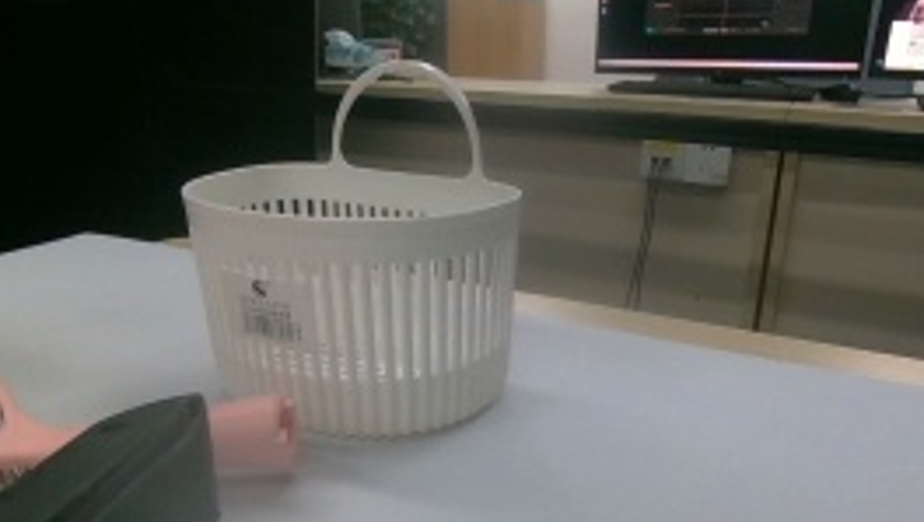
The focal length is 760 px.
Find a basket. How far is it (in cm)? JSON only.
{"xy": [355, 257], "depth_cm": 30.0}
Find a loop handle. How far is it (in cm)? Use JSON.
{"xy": [411, 68], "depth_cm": 37.3}
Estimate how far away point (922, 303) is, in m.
1.431
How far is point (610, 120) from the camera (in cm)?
151.0
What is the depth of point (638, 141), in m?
1.505
